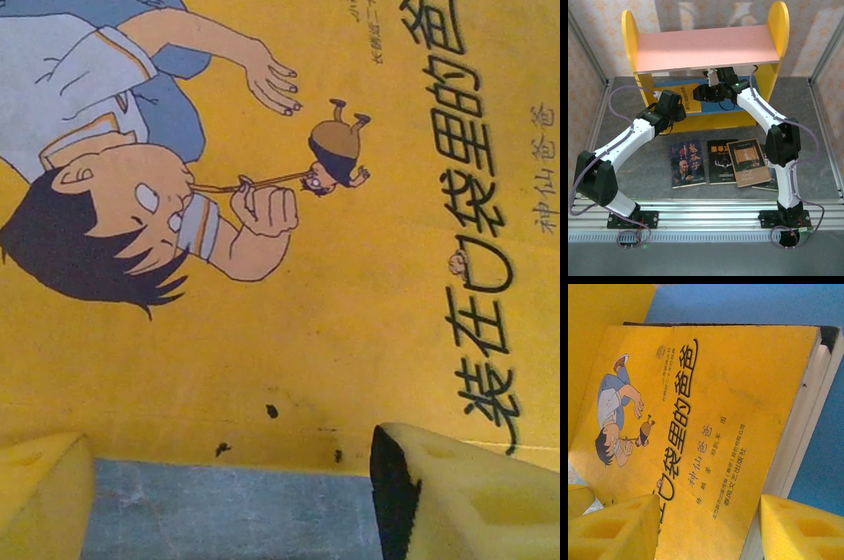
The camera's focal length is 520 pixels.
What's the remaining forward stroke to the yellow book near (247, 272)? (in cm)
2.2
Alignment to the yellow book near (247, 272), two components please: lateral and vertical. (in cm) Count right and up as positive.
(+0.2, +2.5)
